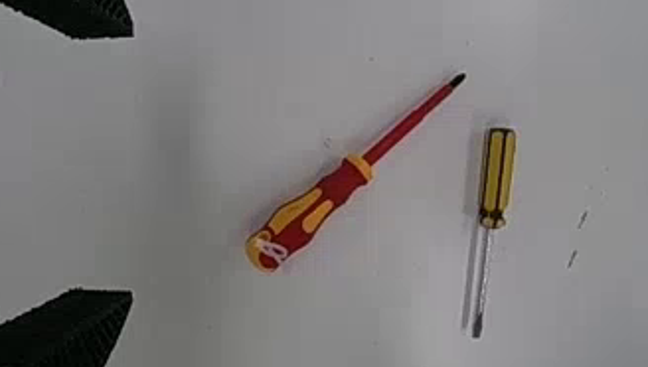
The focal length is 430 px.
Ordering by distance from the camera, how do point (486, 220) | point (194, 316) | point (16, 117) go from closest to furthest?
point (16, 117)
point (194, 316)
point (486, 220)

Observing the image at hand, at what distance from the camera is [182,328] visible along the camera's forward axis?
11.80 inches

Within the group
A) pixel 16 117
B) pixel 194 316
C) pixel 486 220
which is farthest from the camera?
pixel 486 220

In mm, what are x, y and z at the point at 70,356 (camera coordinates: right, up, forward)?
(-77, -53, 127)

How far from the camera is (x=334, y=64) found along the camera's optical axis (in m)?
0.287

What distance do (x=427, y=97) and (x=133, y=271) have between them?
0.238 meters

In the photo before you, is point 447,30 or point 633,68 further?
point 633,68

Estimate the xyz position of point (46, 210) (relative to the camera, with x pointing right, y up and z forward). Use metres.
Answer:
(-0.171, -0.017, 0.252)

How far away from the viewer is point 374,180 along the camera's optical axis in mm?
319

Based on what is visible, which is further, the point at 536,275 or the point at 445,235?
the point at 536,275

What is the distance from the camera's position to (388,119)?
31.0 cm

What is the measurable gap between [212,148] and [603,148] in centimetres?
32.9

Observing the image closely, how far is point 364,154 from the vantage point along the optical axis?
11.73 inches

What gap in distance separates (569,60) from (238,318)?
1.067 feet

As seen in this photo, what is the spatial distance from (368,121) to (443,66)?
0.069 metres

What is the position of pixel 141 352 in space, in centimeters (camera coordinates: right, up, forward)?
(-12.7, -11.8, 29.4)

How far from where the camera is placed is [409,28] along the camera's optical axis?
29.8cm

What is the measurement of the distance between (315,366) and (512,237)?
0.195 m

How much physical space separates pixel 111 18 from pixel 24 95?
0.437ft

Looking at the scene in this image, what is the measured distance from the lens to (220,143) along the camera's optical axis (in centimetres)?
27.6

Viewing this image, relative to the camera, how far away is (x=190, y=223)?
28.3 centimetres

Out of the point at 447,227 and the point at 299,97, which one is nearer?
the point at 299,97

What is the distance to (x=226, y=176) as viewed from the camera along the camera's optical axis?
11.13 inches
